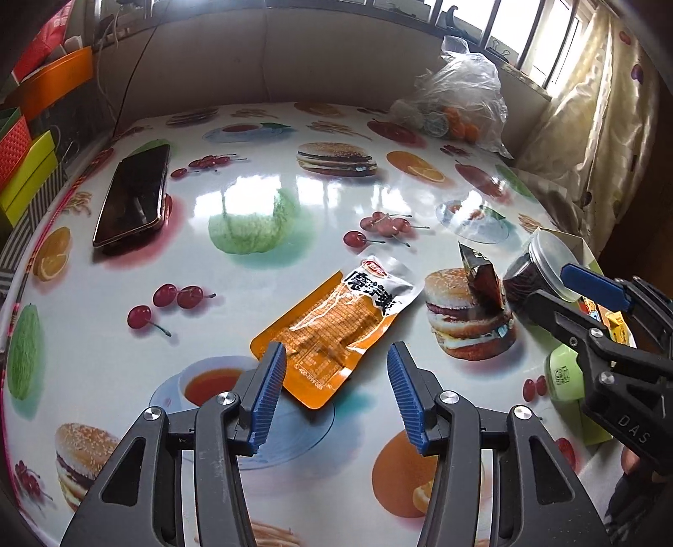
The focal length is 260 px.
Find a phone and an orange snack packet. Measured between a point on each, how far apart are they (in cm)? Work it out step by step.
Phone: pixel (134, 200), depth ≈ 18.3 cm
Orange snack packet: pixel (330, 329), depth ≈ 15.2 cm
Difference in the image plane ≈ 21.7 cm
Depth difference = 18.3 − 15.2 = 3.1 cm
Distance = √(difference in the image plane² + depth difference²) = √(21.7² + 3.1²) = 21.9 cm
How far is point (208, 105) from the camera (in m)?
0.36
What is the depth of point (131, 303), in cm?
14.3
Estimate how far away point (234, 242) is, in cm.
18.6
